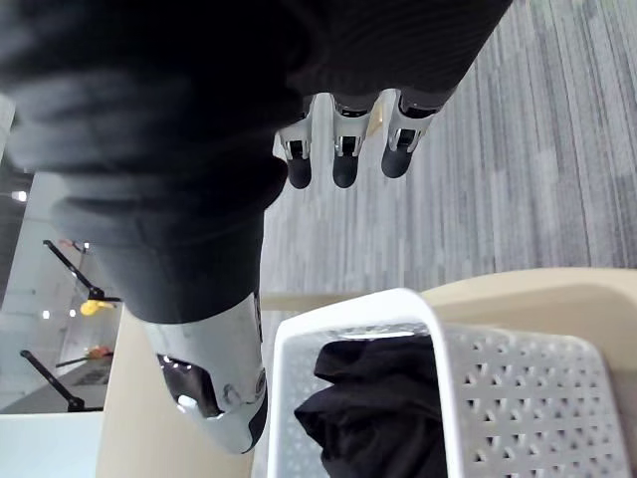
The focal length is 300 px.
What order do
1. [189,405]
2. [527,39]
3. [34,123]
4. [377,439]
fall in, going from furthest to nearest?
1. [527,39]
2. [377,439]
3. [189,405]
4. [34,123]

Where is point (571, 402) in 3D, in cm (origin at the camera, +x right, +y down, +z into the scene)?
(13.2, 7.7, 15.0)

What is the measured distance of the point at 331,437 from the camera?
10.18 inches

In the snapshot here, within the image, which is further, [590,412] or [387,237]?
[387,237]

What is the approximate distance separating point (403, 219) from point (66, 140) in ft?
3.516

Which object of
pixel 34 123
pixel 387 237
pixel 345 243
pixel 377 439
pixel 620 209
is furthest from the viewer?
pixel 345 243

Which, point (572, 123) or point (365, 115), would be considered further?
point (572, 123)

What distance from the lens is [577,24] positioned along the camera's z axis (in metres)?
0.586

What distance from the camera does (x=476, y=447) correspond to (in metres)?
0.119

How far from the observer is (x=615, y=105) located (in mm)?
522

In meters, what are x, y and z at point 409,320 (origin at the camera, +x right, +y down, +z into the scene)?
(0.058, 0.041, 0.177)

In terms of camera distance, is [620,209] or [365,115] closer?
[365,115]

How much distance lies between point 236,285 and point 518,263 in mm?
777

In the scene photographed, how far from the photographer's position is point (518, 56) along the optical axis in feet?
2.326

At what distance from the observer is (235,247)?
0.055m

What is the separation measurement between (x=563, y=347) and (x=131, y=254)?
208mm

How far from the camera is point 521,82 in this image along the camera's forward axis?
69.9 centimetres

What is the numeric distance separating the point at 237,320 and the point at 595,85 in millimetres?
803

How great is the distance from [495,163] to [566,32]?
0.281m

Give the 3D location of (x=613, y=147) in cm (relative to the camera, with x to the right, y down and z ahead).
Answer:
(53.4, -17.8, 52.3)

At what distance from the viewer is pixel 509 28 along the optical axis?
735 millimetres

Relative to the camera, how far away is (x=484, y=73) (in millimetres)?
794

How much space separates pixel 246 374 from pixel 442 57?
0.082m
